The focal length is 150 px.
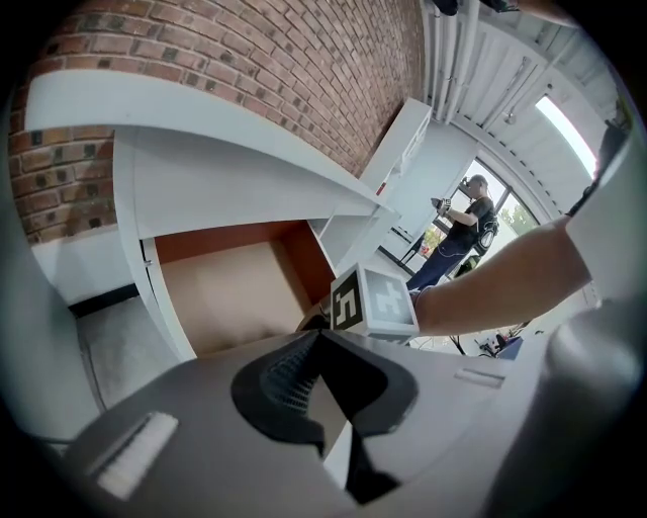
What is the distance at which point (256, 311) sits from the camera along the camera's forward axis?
254 millimetres

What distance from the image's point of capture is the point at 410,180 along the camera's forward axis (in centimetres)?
226.9

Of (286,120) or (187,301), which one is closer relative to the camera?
(187,301)

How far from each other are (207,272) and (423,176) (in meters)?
3.106

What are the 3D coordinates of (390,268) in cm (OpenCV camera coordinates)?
(119.7, 19.1, 247.7)

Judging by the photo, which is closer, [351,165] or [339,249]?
[339,249]

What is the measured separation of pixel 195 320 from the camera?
17.0cm

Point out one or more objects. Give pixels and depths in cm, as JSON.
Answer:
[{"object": "drawer", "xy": [228, 293], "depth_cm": 22.8}]

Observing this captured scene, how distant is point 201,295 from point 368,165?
1763mm

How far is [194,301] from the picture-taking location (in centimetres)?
17.9

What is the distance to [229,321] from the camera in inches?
8.25

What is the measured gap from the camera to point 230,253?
259 mm

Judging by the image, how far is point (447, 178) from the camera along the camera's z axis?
200.6 cm

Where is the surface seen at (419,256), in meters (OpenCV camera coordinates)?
(1.894, -0.020, 2.650)

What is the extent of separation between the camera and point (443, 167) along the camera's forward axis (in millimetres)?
1978

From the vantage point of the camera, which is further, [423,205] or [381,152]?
[423,205]

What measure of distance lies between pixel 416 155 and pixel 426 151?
0.864ft

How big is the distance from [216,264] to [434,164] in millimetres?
3219
